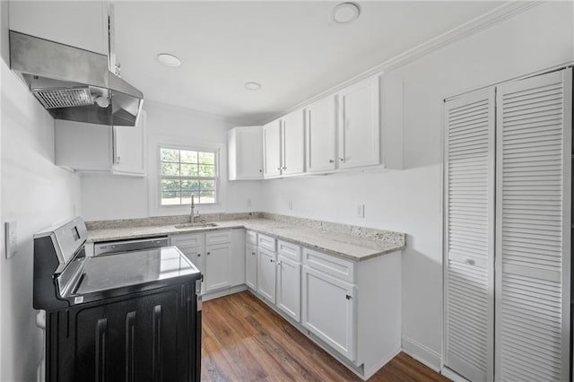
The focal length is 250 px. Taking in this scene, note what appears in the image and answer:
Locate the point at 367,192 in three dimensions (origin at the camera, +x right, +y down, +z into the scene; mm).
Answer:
(772, 13, 2395)

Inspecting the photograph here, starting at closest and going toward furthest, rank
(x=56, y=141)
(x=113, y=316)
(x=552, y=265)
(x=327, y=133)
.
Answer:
(x=113, y=316) → (x=552, y=265) → (x=56, y=141) → (x=327, y=133)

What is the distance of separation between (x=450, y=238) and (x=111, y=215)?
11.3 feet

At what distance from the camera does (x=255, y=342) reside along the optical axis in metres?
2.18

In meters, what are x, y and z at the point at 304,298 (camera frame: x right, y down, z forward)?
(0.16, 0.96, 2.23)

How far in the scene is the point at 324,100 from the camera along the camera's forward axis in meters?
2.36

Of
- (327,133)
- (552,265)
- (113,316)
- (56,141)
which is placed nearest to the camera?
(113,316)

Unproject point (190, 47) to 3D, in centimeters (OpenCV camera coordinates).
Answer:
(-74, -110, 190)

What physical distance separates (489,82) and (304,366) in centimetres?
238

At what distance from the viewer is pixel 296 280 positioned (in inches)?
91.7

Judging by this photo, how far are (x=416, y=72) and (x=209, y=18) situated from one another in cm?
160

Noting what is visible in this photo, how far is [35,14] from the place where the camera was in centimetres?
109

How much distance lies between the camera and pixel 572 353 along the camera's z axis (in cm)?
130

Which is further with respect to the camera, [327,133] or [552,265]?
[327,133]

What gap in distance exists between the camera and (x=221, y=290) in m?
3.11

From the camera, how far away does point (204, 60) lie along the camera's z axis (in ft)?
6.92

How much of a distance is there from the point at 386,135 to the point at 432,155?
0.38 meters

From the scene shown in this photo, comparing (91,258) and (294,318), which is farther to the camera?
(294,318)

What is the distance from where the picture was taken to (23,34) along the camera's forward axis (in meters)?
1.07

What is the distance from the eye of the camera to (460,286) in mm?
1745

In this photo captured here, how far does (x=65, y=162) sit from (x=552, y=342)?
10.5 ft

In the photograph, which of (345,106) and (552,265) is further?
(345,106)

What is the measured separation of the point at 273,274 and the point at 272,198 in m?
1.39
